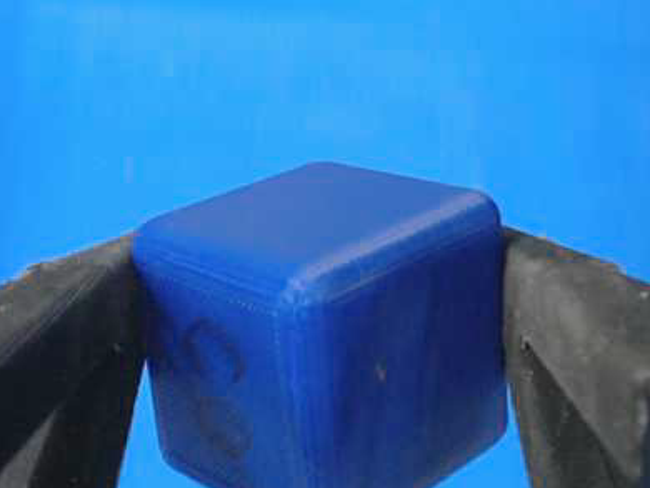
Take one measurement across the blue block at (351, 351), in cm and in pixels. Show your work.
Actual size: about 4.6 cm
Endpoints: (152, 379), (501, 331)
Apparent size = sqrt((501 - 152)^2 + (379 - 331)^2) = 352 px
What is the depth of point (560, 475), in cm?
12.6
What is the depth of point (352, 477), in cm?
12.5
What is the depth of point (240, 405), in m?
0.128
